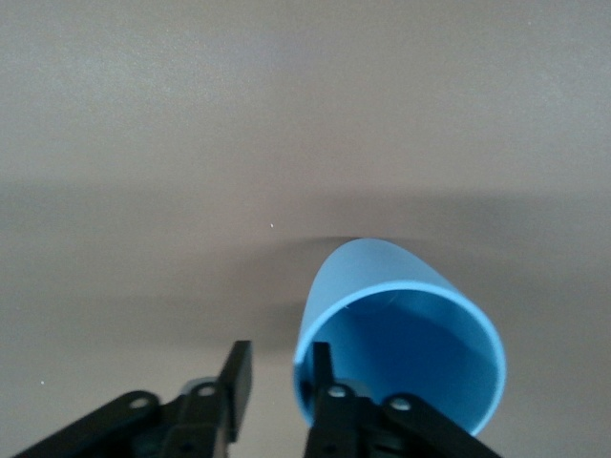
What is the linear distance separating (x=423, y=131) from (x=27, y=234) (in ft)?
0.830

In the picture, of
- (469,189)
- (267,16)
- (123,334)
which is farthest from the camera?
(123,334)

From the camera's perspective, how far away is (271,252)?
233 mm

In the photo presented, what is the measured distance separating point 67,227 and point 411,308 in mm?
220

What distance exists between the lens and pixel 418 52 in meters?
0.203

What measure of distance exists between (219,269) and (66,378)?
140 mm

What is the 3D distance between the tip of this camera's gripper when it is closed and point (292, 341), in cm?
8.6

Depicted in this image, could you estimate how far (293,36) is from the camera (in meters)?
0.202

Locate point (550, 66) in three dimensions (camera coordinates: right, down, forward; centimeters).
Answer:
(13.5, -9.2, 20.4)

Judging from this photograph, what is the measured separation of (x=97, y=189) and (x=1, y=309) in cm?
11.2

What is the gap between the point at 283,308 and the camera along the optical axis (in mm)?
242

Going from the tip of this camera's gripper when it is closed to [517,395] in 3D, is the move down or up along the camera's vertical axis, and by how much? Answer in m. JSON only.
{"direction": "down", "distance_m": 0.056}

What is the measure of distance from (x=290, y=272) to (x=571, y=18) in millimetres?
212

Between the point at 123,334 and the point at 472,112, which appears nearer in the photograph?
the point at 472,112

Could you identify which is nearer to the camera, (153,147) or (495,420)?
(153,147)

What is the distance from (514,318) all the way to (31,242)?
31.6cm

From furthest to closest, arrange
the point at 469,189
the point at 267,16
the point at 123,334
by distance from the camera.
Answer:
the point at 123,334 > the point at 469,189 > the point at 267,16

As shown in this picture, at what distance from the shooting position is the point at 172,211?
0.745 feet

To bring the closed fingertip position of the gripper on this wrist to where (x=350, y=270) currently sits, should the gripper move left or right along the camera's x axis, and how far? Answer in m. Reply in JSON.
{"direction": "right", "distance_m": 0.030}

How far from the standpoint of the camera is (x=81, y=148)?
0.218 metres

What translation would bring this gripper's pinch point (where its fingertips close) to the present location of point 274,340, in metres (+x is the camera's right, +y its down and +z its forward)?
(-0.012, 0.014, 0.084)

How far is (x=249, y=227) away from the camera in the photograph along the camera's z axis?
0.229m

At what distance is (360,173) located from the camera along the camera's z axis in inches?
8.66

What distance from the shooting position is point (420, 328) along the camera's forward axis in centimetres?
20.6

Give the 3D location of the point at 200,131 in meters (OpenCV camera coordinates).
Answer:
(-0.063, -0.058, 0.215)

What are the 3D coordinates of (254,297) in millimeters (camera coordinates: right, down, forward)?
(-35, 43, 241)

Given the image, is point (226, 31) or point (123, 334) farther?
point (123, 334)
